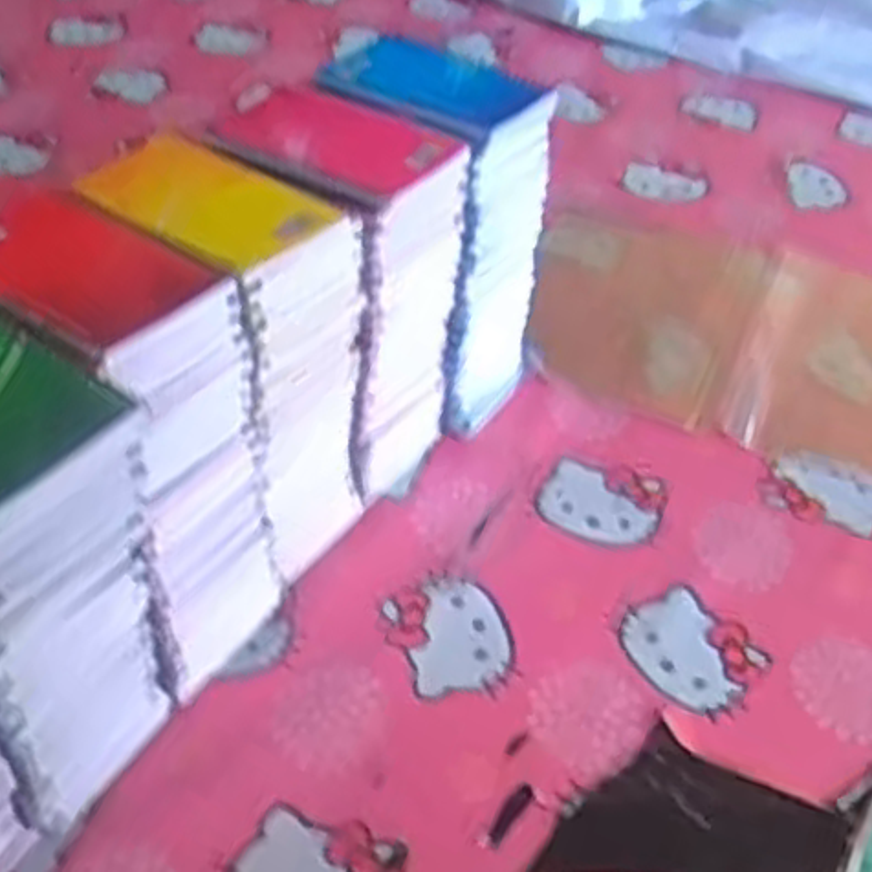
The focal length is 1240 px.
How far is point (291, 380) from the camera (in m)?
0.656
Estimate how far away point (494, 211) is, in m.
0.771
